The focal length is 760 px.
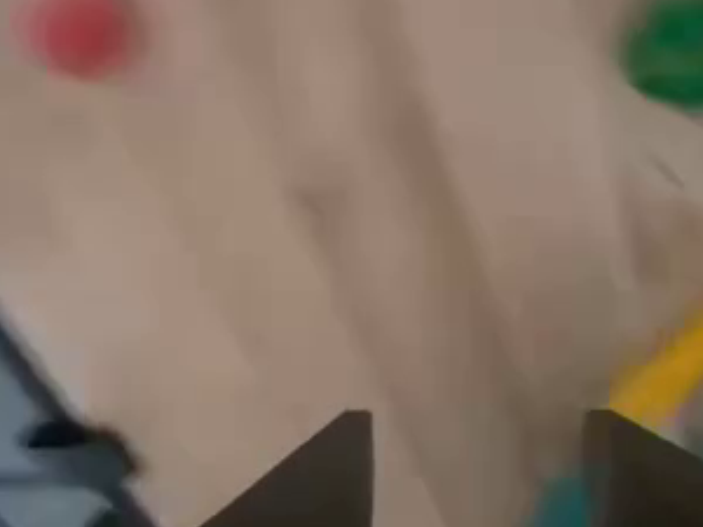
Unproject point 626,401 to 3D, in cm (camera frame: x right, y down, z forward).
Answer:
(8.0, 4.0, 21.3)

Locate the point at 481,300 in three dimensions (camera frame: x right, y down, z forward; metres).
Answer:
(0.039, 0.011, 0.225)

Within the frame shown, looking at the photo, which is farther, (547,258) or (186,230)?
(186,230)

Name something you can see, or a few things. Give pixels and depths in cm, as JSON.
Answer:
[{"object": "green stem", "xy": [692, 52], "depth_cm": 13.8}]

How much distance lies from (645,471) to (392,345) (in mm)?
169

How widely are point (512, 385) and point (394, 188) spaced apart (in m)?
0.077

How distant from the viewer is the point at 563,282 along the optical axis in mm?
211

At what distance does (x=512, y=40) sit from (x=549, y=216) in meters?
0.048

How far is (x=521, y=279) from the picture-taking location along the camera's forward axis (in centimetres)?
21.6

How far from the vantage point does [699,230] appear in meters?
0.188

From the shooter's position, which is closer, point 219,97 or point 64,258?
point 219,97

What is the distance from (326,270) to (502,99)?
81 millimetres

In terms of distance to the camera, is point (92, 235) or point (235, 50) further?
point (92, 235)

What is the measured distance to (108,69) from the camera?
222 millimetres

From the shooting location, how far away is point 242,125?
0.220 meters

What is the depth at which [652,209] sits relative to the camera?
0.190 metres

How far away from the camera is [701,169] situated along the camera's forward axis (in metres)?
0.180

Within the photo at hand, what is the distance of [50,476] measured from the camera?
35.9 centimetres
